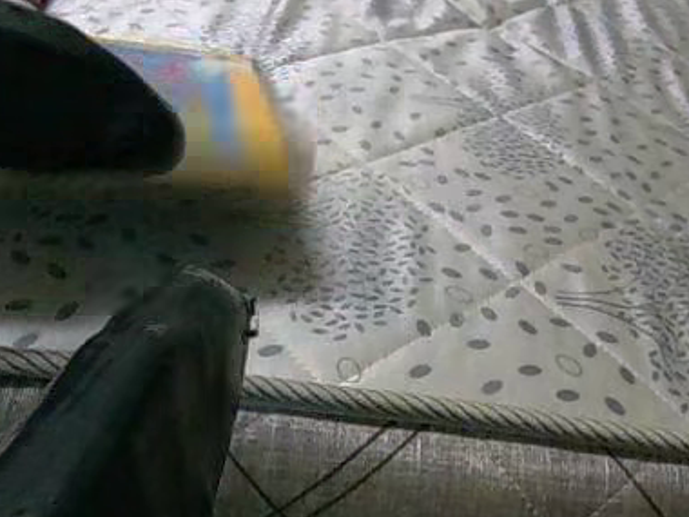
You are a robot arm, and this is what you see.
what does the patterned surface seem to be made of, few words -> Quilted fabric
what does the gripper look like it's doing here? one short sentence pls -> It seems to be reaching for or holding a colorful object over a quilted surface.
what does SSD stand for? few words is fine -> Solid-state drive
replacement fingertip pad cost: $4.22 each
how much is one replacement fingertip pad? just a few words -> $4.22 each
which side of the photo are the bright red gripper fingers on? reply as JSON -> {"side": "left", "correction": "the gripper fingers are black or dark, not bright red"}
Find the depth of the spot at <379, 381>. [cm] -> 26.1 cm
